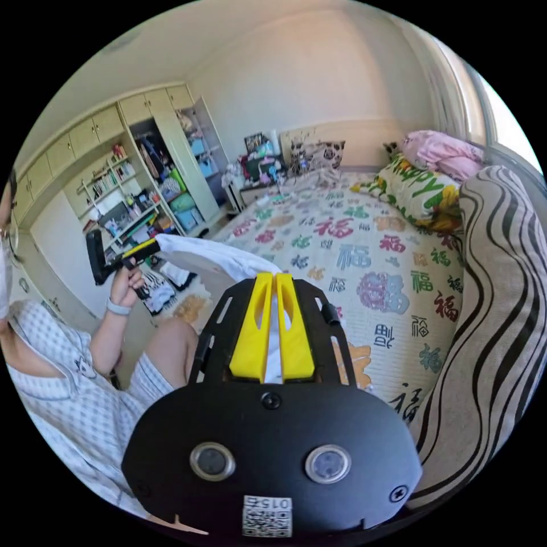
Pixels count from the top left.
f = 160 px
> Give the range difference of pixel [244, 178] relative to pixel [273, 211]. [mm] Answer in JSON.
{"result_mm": 843}
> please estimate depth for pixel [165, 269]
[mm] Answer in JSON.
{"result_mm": 844}
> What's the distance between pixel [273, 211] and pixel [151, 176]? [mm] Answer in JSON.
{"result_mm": 1964}
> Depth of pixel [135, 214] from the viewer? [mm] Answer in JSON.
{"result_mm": 1634}
